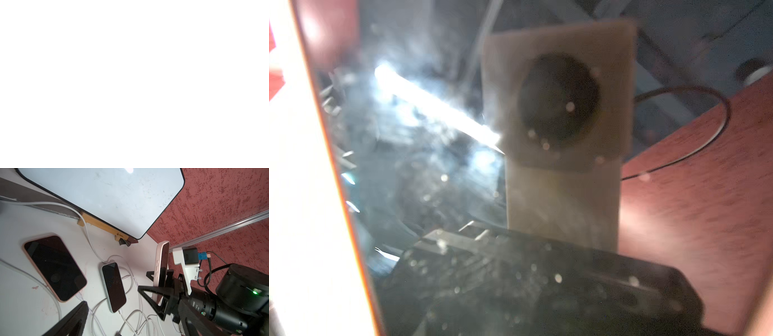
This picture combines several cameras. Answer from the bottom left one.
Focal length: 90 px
fingertip-to-mint-green case seen at (x=113, y=287) distance	25 cm
lateral and vertical gripper move to the small wooden stand seen at (x=101, y=224)	Left by 11 cm, up by 2 cm
hand lateral shift for the salmon-pink case seen at (x=54, y=268)	Left by 19 cm
fingertip plane to the small wooden stand seen at (x=101, y=224)	26 cm
